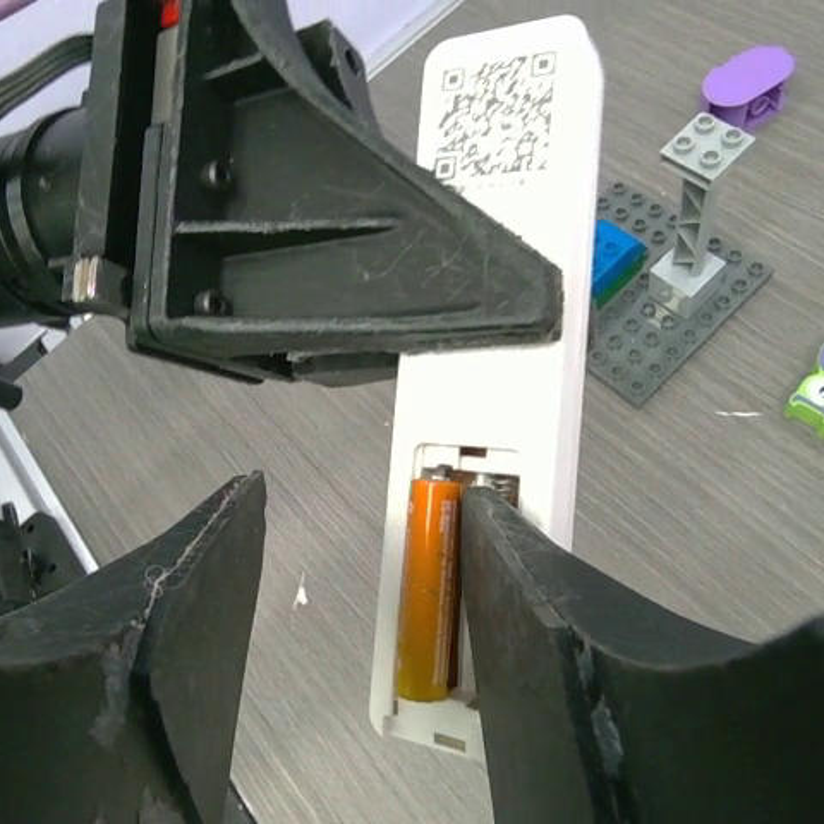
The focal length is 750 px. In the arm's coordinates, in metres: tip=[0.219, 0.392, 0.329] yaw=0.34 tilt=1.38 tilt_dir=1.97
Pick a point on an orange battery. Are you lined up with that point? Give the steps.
Orange battery: pixel (428, 574)
Going straight down, the gripper lands at: (526, 698)
Gap right in the image ≈ 0.013 m (measured parallel to the ground, though from here the point appears left of the landing spot)
Gap up in the image ≈ -0.015 m (measured parallel to the ground, though from here the point appears above the landing spot)
Image right, in the arm's axes = (cos(yaw), sin(yaw)) = (cos(0.34), sin(0.34)) = (0.943, 0.333)
Image up, in the arm's axes = (-sin(yaw), cos(yaw)) = (-0.333, 0.943)
Move = gap right × image right + gap up × image up = 0.013 × (0.943, 0.333) + (-0.015) × (-0.333, 0.943) = (0.017, -0.010) m
New position = tip + move = (0.219, 0.392) + (0.017, -0.010) = (0.236, 0.382) m
Distance to move = √(0.017² + (-0.010)²) = 0.01972 m
Lined up (within 0.02 m)? 0.01972 < 0.02, so yes
